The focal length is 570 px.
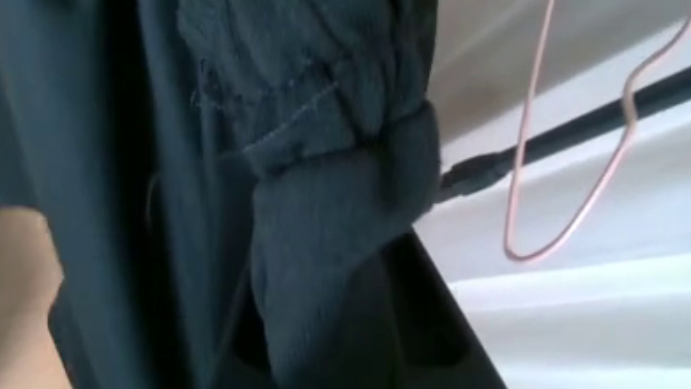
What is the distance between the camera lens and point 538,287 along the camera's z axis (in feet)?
2.99

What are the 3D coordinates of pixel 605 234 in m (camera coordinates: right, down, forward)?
(0.332, 0.052, 0.773)

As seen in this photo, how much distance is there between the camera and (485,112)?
820 mm

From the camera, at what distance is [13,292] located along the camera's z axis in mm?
1031

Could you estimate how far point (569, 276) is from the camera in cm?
85.6

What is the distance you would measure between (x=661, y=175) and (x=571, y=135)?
0.28m

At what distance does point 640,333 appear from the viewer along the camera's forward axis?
0.80 meters

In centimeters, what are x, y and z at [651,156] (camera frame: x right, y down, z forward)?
(34.9, -4.3, 69.5)

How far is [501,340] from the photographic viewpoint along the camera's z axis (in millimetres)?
1050

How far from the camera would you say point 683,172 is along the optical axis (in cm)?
66.7

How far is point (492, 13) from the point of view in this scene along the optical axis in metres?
0.72

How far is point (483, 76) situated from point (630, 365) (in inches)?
17.79

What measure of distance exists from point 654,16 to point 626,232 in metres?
0.28

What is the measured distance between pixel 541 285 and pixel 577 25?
412 millimetres

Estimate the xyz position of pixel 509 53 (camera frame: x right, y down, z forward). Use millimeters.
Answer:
(201, -175, 740)

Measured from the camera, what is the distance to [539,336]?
3.139 feet
